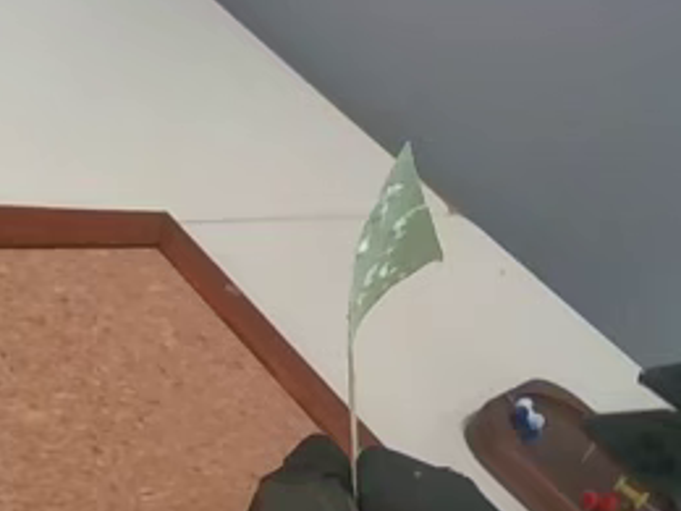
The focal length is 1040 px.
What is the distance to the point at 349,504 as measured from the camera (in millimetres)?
77

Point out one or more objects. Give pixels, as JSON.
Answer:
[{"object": "green note", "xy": [394, 242]}]

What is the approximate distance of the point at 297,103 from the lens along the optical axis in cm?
62.7

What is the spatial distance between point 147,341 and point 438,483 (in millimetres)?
221

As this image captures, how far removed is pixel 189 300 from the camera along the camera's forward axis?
1.073 ft

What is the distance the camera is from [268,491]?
0.078m

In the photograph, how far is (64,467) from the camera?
0.228m

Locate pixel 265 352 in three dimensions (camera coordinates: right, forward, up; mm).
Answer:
(-24, 324, -31)

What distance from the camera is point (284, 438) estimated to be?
0.291 metres

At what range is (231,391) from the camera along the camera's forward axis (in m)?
0.296

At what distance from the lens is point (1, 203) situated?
1.073ft

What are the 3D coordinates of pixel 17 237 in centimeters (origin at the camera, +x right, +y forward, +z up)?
(-9.4, 29.5, 0.5)

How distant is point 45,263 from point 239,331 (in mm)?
66

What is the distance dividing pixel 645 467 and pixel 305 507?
30.9cm
